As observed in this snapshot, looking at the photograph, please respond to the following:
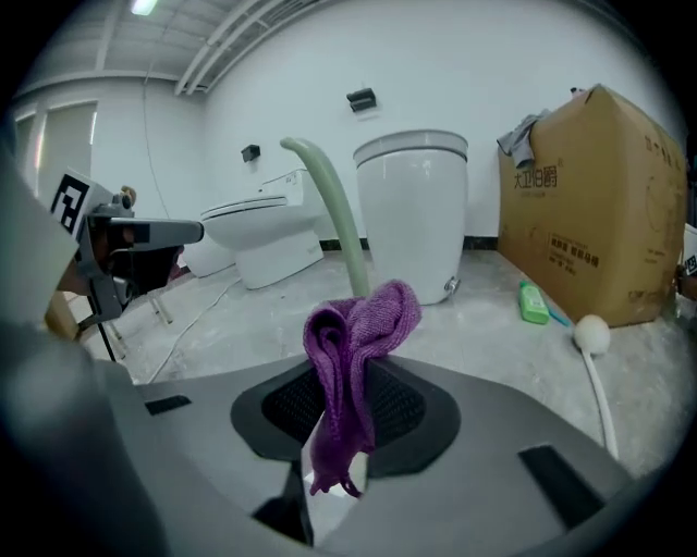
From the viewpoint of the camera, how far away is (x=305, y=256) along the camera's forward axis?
1.030 metres

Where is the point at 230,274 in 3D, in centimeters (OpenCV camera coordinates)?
(-97.6, -1.6, 117.1)

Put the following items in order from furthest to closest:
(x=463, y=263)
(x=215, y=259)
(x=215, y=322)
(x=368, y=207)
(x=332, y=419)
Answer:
(x=215, y=259) > (x=463, y=263) > (x=215, y=322) > (x=368, y=207) > (x=332, y=419)

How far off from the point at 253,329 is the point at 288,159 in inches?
52.76

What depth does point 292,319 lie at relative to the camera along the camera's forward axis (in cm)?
53.4

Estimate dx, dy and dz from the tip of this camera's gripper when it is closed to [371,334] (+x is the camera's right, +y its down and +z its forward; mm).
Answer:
(18, -23, -26)

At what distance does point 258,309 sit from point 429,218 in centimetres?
67.6

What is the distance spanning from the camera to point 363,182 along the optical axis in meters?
0.408

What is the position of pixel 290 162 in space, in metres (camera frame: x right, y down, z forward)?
(-0.495, -0.943, 1.159)

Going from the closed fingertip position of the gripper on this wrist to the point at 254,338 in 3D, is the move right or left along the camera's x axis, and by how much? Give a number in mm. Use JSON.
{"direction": "left", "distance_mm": 293}

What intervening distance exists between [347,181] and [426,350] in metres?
1.140

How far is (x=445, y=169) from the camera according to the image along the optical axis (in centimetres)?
29.6

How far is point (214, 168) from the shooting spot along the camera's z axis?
4.890 feet

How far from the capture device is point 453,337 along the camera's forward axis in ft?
1.173

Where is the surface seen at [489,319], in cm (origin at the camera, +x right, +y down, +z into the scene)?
(39.5, 12.1, 37.8)

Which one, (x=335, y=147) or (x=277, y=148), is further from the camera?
(x=277, y=148)

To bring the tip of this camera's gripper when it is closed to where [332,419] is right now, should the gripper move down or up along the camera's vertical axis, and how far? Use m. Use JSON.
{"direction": "down", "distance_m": 0.040}

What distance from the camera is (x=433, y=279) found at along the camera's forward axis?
0.442 metres

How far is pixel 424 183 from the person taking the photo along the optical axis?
1.035 ft

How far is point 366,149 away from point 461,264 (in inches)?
27.77

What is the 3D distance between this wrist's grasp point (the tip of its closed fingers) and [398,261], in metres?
0.389

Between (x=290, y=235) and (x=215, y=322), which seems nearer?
(x=215, y=322)

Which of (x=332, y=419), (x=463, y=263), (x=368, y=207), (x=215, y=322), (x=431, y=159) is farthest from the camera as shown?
(x=463, y=263)

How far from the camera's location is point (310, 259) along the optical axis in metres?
1.068

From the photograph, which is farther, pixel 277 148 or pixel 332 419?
pixel 277 148

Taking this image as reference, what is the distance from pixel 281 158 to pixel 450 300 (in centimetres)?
157.3

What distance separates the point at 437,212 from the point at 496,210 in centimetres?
86.9
